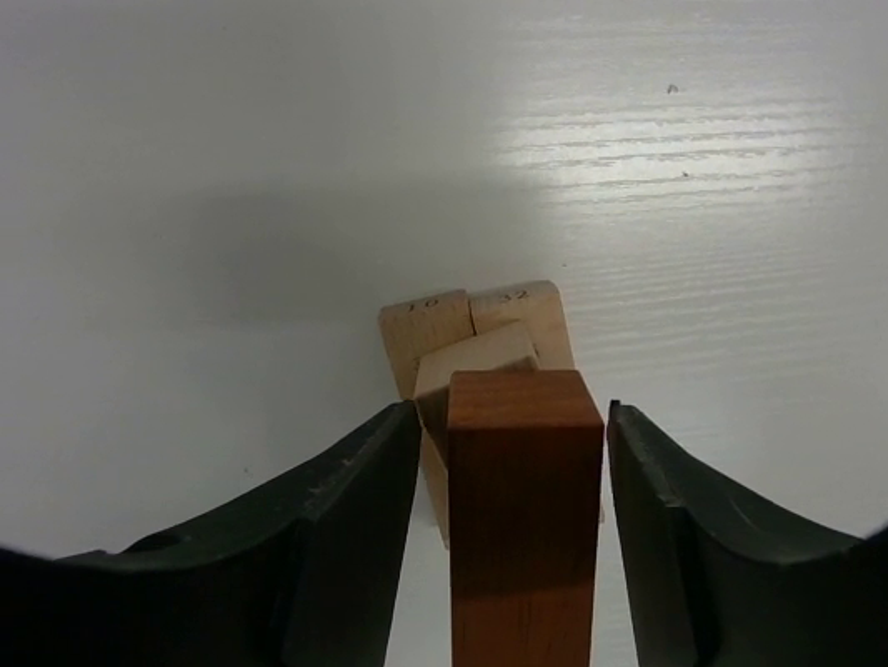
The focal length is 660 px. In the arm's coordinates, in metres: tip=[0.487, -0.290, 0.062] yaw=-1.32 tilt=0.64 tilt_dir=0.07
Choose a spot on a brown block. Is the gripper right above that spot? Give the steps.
Brown block: at (523, 429)
Spot straight below the gripper: (509, 415)
Gap right in the image ≈ 0.000 m
Gap up in the image ≈ 0.007 m (as if seen from straight overhead; perspective puts the point's pixel below the landing spot)
Image right, in the arm's axes = (cos(yaw), sin(yaw)) = (cos(-1.32), sin(-1.32)) = (0.248, -0.969)
Image up, in the arm's axes = (-sin(yaw), cos(yaw)) = (0.969, 0.248)
Move = gap right × image right + gap up × image up = 0.000 × (0.248, -0.969) + 0.007 × (0.969, 0.248) = (0.007, 0.002) m
Goal = tip + move = (0.487, -0.290) + (0.007, 0.002) = (0.494, -0.288) m
Length of the move = √(0.007² + 0.002²) = 0.007 m
Lined up (within 0.02 m)? 0.007 < 0.02, so yes
